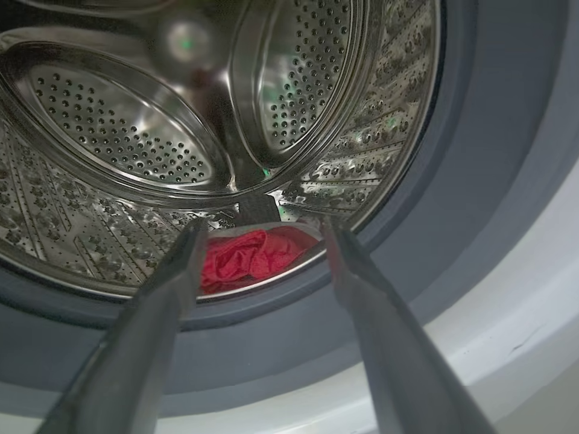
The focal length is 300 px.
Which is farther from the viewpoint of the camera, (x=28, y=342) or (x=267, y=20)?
(x=267, y=20)

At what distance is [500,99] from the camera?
0.415 ft

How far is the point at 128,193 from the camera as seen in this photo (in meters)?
0.48

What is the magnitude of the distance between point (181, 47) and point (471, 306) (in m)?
0.44

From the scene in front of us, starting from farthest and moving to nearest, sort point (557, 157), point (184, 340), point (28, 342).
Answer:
point (184, 340) > point (28, 342) > point (557, 157)

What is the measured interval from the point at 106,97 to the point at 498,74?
1.548 ft

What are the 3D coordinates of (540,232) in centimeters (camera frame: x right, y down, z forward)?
(13.4, 0.8, 16.4)

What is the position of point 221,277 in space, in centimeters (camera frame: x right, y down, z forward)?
(-6.2, 5.5, 26.8)

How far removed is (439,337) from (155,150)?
0.46 m

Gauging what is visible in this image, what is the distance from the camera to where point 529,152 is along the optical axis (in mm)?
123

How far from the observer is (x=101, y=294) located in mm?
226

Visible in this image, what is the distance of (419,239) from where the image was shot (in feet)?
0.59

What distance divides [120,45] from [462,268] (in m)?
0.46

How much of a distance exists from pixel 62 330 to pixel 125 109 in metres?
0.35

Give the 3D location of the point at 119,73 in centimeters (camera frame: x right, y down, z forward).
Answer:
(-23.6, -19.9, 39.1)

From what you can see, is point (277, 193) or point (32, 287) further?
point (277, 193)

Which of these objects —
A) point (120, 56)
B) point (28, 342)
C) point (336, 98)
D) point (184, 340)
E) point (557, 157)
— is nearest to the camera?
point (557, 157)

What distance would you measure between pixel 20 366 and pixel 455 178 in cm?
25.9

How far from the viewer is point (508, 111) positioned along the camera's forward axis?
0.12 meters

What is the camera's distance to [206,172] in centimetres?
52.1

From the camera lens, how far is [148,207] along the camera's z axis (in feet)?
1.57

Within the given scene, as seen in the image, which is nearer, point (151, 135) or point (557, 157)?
point (557, 157)

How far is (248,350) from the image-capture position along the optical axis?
212mm
